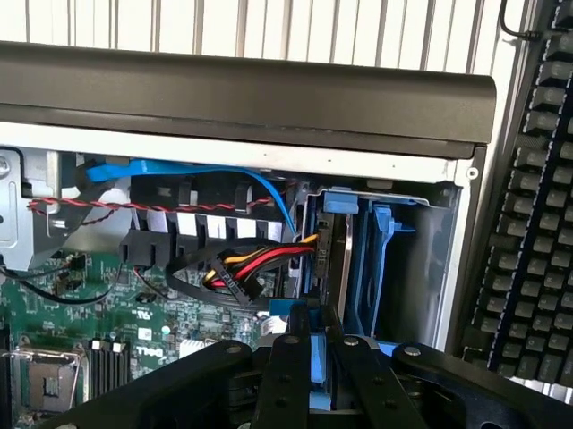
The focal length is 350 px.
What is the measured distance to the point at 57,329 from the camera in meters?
0.35

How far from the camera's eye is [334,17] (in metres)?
0.31

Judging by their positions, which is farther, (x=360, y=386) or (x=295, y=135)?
(x=295, y=135)

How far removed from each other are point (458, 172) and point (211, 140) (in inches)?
4.28

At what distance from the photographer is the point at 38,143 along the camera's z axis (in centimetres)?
16.4

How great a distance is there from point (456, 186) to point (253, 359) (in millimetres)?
113

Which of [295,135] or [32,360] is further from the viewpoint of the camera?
[32,360]

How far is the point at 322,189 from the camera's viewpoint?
0.17 meters

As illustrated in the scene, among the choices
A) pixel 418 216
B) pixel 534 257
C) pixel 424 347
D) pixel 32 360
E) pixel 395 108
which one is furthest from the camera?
pixel 32 360

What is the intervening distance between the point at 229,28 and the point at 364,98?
227 mm

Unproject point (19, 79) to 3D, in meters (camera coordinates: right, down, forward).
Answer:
(-0.122, -0.064, 0.159)

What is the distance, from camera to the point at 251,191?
0.739 ft

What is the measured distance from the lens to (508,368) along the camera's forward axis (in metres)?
0.31

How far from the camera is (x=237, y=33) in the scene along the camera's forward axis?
32.0 centimetres

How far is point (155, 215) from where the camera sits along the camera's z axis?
0.787ft

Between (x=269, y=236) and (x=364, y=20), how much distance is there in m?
0.22

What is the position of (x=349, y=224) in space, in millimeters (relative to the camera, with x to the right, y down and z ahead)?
(33, 3, 182)

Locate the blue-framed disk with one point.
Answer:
(320,366)
